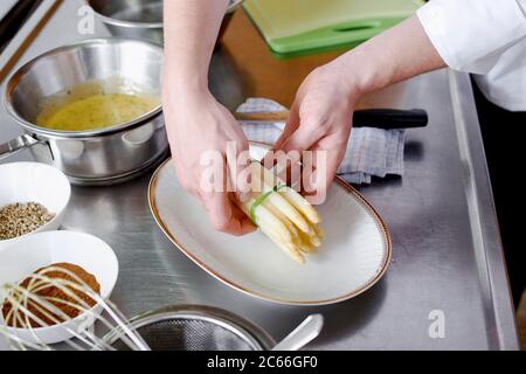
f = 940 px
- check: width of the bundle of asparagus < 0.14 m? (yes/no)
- Yes
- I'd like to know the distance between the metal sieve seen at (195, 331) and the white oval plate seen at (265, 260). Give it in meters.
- Roughly 0.138 m
